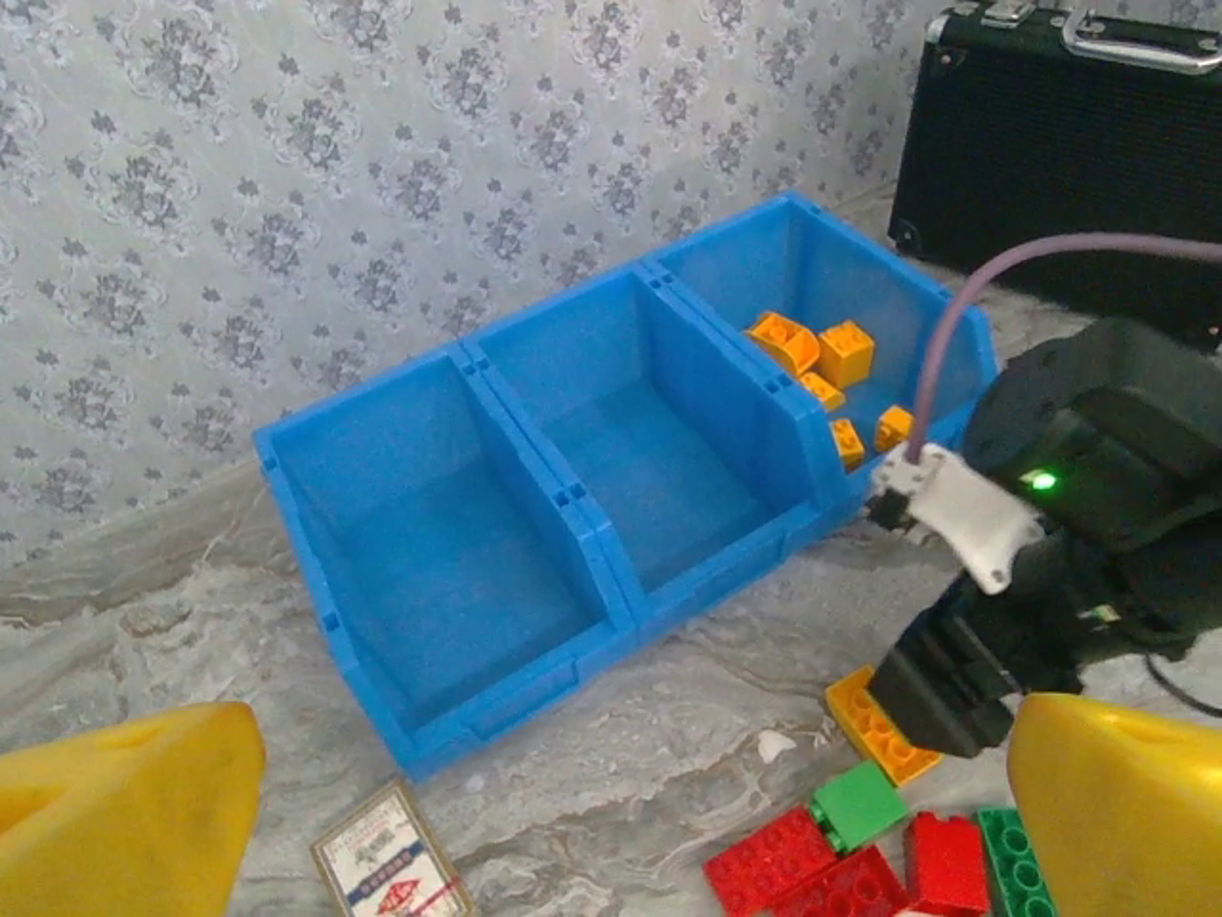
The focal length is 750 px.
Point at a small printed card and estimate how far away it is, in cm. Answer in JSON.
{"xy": [384, 864], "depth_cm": 40.6}
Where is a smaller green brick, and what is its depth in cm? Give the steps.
Location: (854, 807)
Opposite edges: (821, 828), (890, 785)
Size in the image = √((890 − 821)² + (828 − 785)²) = 81 px
Physical size ≈ 4.3 cm
Depth = focal length × physical size / size in the image = 750 × 4.3 / 81 = 39.8 cm
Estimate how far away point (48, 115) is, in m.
0.44
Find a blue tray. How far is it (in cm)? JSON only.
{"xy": [558, 486], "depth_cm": 44.3}
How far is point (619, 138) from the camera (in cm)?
63.9
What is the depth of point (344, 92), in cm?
51.1
